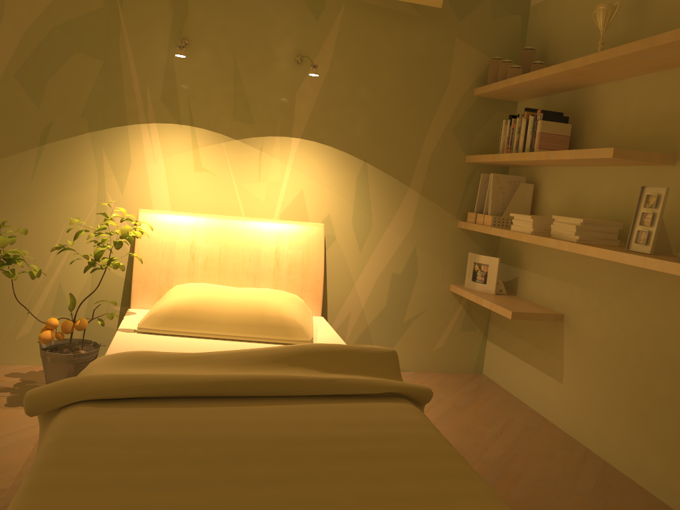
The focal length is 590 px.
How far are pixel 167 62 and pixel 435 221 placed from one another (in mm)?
1784

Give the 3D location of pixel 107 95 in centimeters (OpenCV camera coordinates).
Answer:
(-122, -83, 309)

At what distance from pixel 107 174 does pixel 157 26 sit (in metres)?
0.82

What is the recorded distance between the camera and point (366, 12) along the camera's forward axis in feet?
11.0

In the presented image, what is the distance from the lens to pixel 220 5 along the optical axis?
124 inches

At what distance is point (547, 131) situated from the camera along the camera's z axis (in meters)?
2.94

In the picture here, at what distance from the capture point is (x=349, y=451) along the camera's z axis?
1.57 m

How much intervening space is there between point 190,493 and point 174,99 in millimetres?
2384

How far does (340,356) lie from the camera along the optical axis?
7.32 feet

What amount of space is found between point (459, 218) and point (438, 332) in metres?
0.73

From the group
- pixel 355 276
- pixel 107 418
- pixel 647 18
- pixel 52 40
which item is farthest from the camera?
pixel 355 276

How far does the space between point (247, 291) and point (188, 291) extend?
28 cm

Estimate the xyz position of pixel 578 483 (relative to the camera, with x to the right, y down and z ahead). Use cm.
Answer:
(99, 94, 244)

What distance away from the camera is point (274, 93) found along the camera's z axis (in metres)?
3.28

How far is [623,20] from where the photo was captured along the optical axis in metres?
2.75

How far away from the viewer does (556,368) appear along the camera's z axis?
308 centimetres

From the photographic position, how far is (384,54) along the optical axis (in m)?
3.40

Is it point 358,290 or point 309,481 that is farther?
point 358,290

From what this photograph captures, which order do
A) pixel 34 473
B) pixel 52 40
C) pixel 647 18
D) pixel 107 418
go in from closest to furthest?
1. pixel 34 473
2. pixel 107 418
3. pixel 647 18
4. pixel 52 40

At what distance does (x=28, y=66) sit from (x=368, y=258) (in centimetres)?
208

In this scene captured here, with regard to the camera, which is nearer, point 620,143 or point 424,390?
point 424,390

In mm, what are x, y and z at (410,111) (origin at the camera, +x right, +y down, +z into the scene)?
(414, -849, 3479)
